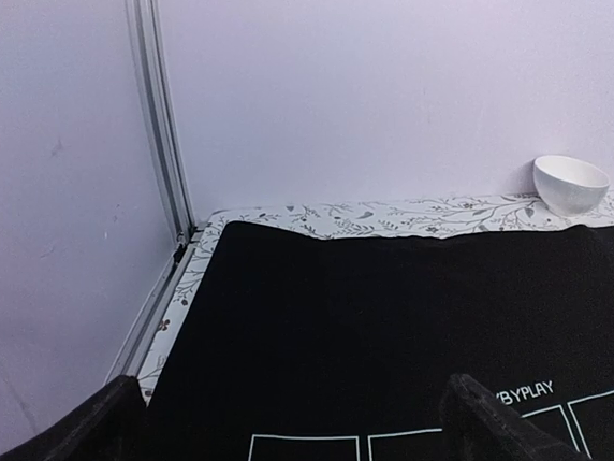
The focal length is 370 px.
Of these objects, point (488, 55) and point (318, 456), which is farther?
point (488, 55)

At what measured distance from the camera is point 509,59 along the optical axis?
40.9 cm

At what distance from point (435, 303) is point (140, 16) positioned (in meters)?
0.47

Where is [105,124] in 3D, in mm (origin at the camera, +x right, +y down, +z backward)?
(-209, -110, -330)

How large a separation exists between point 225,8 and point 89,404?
0.45 m

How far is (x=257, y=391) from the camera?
25.5cm

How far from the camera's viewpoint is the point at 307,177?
505 millimetres

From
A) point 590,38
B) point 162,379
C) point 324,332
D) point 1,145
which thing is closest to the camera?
point 1,145

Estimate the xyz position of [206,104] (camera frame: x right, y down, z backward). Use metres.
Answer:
(-0.133, -0.166, -0.454)

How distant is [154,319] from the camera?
1.131 feet

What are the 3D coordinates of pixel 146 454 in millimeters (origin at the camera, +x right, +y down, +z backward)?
(-108, 155, -203)

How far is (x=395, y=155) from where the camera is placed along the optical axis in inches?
19.10

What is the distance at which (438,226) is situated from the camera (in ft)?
1.46

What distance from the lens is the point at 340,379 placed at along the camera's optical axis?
0.855 ft

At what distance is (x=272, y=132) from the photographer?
47.4 centimetres

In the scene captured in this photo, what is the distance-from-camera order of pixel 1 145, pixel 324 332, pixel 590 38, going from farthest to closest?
1. pixel 590 38
2. pixel 324 332
3. pixel 1 145

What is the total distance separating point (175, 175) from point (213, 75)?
14.8cm

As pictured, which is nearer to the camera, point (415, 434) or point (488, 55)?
point (415, 434)

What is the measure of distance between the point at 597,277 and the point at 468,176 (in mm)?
238

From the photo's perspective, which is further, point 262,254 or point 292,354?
point 262,254

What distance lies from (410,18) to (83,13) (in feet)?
1.23

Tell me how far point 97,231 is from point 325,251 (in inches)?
9.70

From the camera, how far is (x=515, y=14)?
0.38 m
